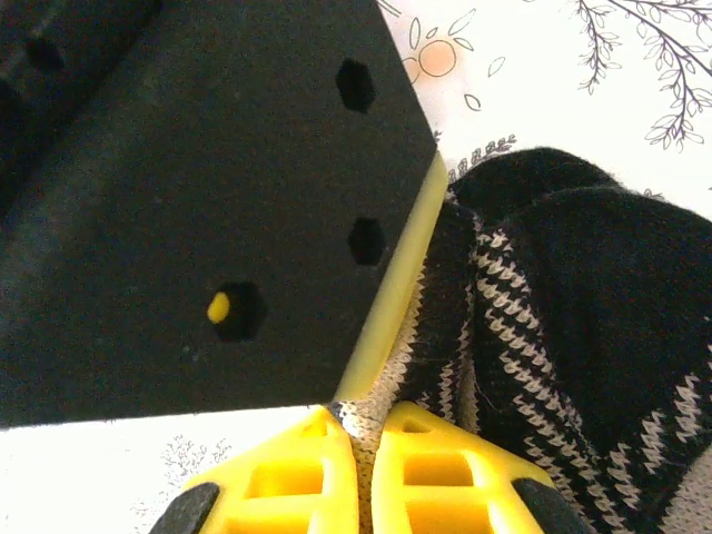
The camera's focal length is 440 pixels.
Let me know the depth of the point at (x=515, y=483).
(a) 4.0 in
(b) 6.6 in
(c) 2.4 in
c
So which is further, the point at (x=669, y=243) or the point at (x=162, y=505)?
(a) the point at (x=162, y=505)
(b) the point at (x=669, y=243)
a
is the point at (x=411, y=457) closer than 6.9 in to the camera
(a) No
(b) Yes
b
